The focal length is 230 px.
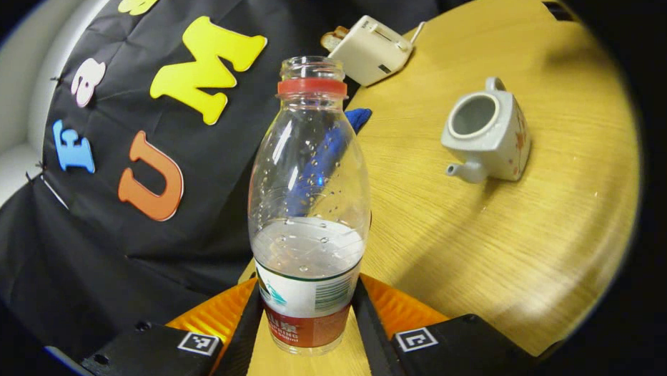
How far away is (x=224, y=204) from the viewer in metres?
0.635

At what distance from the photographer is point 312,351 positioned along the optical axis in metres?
0.113

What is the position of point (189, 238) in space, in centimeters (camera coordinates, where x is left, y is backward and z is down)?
(47.5, -63.8, 19.4)

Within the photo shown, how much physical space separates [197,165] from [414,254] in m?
0.625

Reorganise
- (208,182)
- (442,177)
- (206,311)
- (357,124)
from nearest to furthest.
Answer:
1. (206,311)
2. (442,177)
3. (357,124)
4. (208,182)

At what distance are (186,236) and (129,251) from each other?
0.302 m

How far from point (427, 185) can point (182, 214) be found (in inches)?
27.65

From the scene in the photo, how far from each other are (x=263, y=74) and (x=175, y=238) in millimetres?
667

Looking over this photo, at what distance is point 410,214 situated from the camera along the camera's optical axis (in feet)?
0.751

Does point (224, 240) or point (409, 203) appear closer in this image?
point (409, 203)

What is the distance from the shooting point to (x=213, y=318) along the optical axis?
79 millimetres

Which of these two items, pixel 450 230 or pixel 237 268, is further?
pixel 237 268

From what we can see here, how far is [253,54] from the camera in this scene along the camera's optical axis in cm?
52.7

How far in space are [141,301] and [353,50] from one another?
107.2 centimetres

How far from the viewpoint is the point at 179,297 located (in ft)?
1.980

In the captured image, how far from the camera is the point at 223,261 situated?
28.02 inches

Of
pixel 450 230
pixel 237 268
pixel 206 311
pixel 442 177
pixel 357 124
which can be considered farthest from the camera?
pixel 237 268

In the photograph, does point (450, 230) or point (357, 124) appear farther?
point (357, 124)

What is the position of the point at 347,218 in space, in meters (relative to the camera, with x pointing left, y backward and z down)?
(-0.006, -0.092, 0.014)

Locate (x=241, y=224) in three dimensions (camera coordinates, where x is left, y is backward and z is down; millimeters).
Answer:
(289, -677, 134)

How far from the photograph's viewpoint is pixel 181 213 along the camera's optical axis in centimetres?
61.0

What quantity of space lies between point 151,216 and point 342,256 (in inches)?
31.45

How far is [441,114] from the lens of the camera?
10.28 inches
